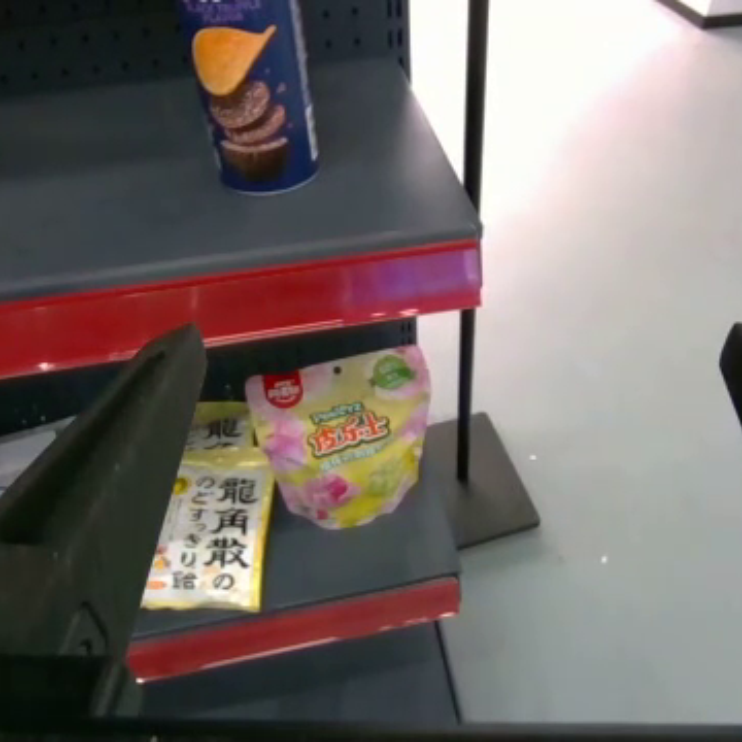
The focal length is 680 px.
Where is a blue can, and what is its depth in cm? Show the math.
Location: (248, 42)
Opposite edges: (202, 100), (308, 85)
Size in pixels = sqrt((308 - 202)**2 + (100 - 85)**2) = 107 px
Physical size ~ 6.4 cm
Depth = focal length * physical size / size in pixels = 680 * 6.4 / 107 = 40.7 cm
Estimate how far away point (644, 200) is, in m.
2.167
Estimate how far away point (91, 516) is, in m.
0.082
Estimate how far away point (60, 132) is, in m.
0.512
